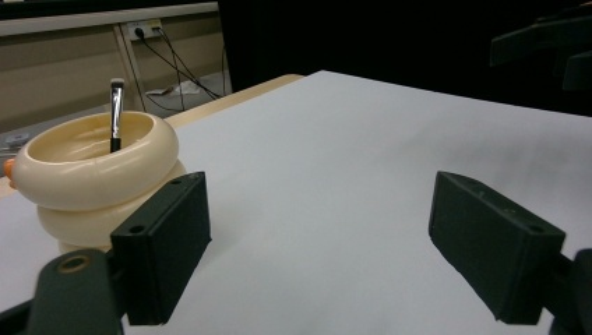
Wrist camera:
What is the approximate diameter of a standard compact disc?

About 12 centimetres

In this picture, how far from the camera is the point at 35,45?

121.0 cm

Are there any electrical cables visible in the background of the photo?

Yes, there are.

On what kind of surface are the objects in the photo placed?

A flat white tabletop

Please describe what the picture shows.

The picture shows the dark jaws of a gripper over a largely empty white table, with a cream-coloured ringed container holding a thin brush on the left and cables along the wall behind it.

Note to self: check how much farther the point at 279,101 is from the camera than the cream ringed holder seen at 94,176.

34.9 cm

